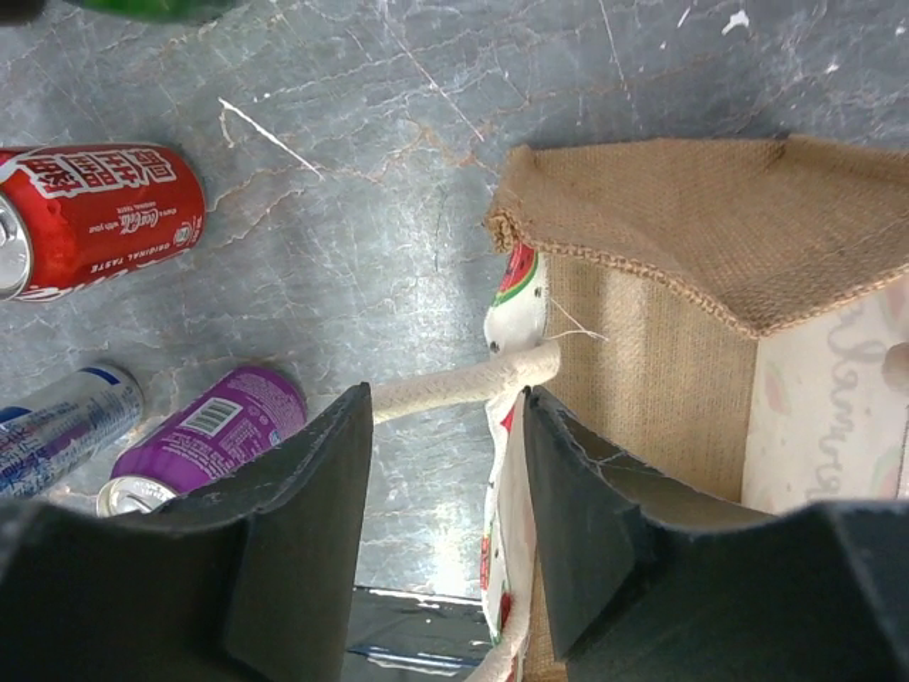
From the end effector fingertips to the burlap at (x=753, y=233) it is 111mm.
The distance from the camera to the red can at (x=93, y=213) is 235mm.
To center on the red can at (x=93, y=213), the arm must translate left.
